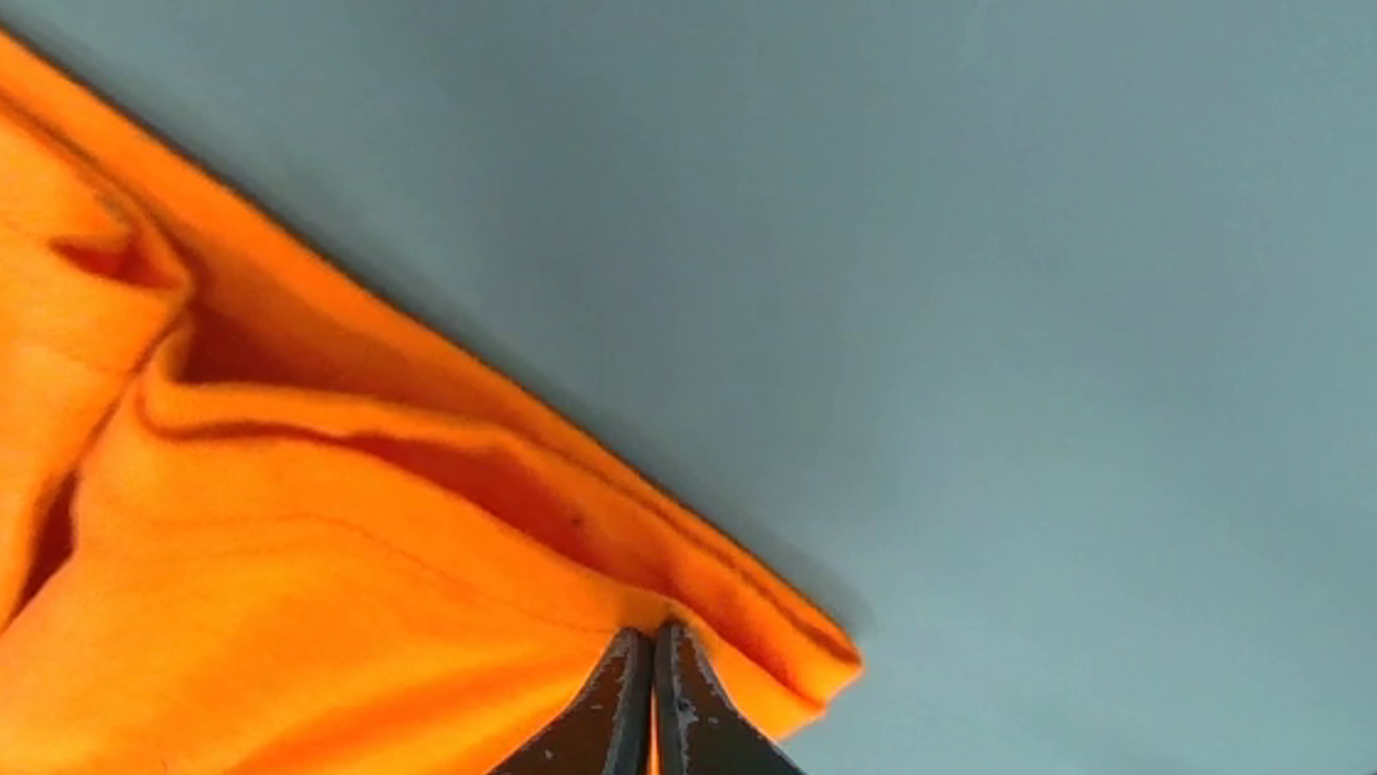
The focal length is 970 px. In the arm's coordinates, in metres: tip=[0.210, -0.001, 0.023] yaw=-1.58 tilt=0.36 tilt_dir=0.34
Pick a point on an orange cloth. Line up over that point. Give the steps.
Orange cloth: pixel (244, 557)
Where the gripper would land: (667, 591)
Offset right in the picture: about -0.056 m
Offset up in the picture: about 0.019 m
Picture right, in the arm's axes = (cos(yaw), sin(yaw)) = (cos(-1.58), sin(-1.58)) = (-0.009, -1.000)
Picture up, in the arm's axes = (-sin(yaw), cos(yaw)) = (1.000, -0.009)
Move = offset right * picture right + offset up * picture up = -0.056 * (-0.009, -1.000) + 0.019 * (1.000, -0.009) = (0.020, 0.056) m
New position = tip + move = (0.210, -0.001) + (0.020, 0.056) = (0.230, 0.055) m
Distance to move = sqrt(0.020^2 + 0.056^2) = 0.059 m
Lined up to begin with (within 0.02 m)? 0.059 >= 0.02, so no
